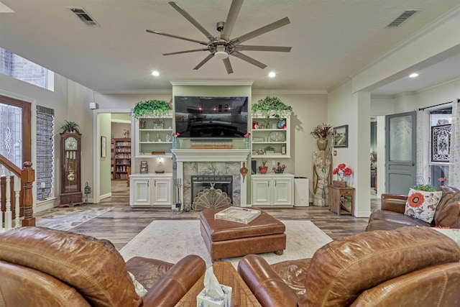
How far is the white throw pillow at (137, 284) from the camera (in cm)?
114.9
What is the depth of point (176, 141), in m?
5.074
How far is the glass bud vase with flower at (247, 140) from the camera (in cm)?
509.0
